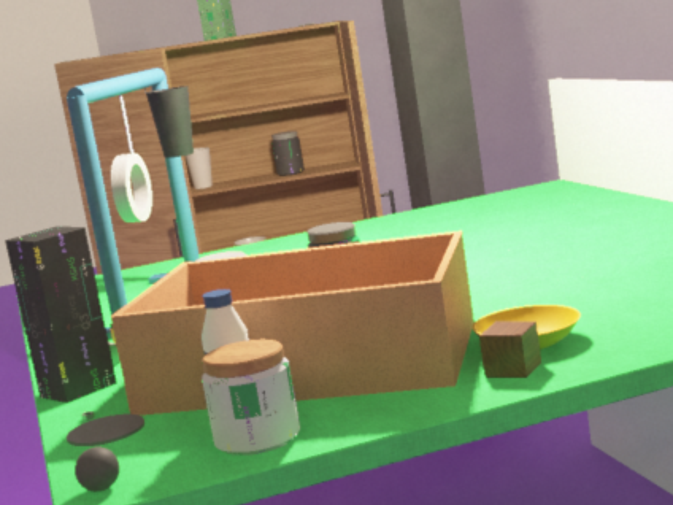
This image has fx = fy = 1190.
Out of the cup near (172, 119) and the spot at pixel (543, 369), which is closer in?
spot at pixel (543, 369)
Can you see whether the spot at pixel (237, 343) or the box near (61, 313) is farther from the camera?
box near (61, 313)
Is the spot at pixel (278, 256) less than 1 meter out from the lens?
nope
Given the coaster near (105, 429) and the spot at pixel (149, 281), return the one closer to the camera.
coaster near (105, 429)
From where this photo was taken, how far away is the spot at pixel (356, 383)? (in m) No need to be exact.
1.3
